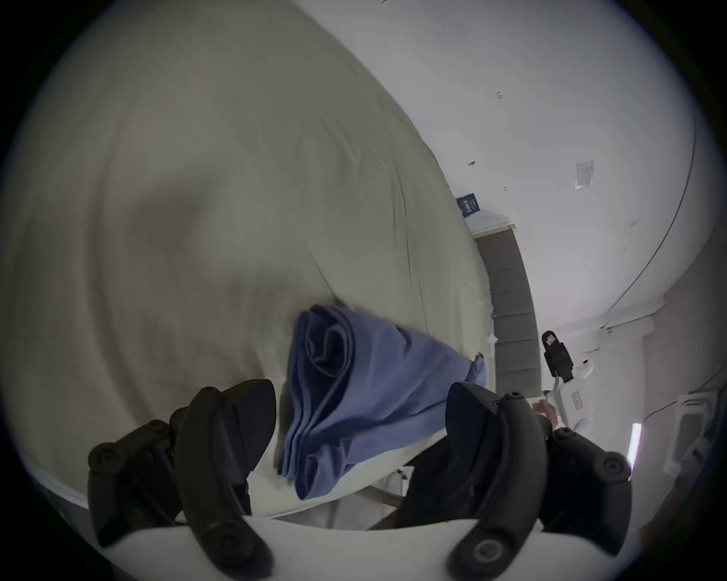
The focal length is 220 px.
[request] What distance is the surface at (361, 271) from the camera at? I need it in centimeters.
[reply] 21.0 cm
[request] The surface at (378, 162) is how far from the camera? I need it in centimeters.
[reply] 30.1 cm
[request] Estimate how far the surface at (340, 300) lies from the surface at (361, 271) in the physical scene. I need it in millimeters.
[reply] 46 mm
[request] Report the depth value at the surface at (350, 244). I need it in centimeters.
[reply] 20.3 cm
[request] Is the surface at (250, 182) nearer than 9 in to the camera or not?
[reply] yes
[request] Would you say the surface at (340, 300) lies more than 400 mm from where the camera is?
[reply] no
